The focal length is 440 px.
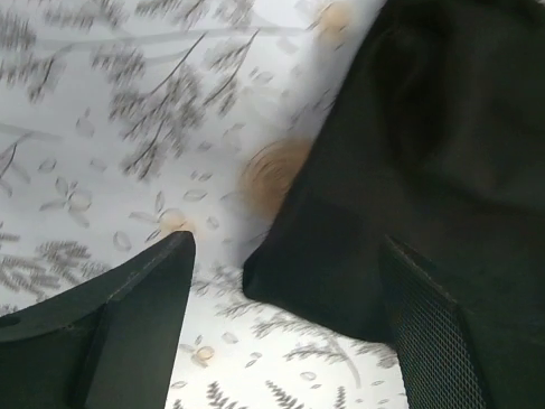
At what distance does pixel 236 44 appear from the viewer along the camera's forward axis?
0.557 ft

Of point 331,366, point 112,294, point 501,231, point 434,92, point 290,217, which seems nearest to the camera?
point 112,294

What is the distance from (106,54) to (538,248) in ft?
0.671

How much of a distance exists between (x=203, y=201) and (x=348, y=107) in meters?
0.074

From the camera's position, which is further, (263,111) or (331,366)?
(331,366)

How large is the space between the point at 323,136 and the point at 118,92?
0.080m

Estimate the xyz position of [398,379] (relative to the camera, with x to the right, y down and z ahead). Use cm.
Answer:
(7.3, 10.0, 25.2)

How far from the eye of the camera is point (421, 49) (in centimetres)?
14.9

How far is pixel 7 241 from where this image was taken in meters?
0.178

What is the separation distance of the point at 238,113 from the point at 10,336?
0.131m

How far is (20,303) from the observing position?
0.188 meters

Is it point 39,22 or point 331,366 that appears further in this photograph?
point 331,366

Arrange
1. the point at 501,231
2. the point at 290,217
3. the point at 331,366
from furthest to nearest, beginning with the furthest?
the point at 331,366, the point at 501,231, the point at 290,217

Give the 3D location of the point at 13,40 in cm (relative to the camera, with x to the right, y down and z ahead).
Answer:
(-9.1, -5.7, 15.4)

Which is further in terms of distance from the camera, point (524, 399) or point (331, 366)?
point (331, 366)

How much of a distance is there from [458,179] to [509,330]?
8.2 centimetres

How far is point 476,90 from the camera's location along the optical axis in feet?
0.458

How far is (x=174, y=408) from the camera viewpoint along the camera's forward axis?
22.4 cm

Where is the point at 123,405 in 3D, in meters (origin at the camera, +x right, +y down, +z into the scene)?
(-0.030, 0.041, 0.092)

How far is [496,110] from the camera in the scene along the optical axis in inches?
5.73

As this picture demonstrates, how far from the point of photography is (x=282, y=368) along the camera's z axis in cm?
23.0

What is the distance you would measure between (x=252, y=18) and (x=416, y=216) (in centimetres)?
10.1

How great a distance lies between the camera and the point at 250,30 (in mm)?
169
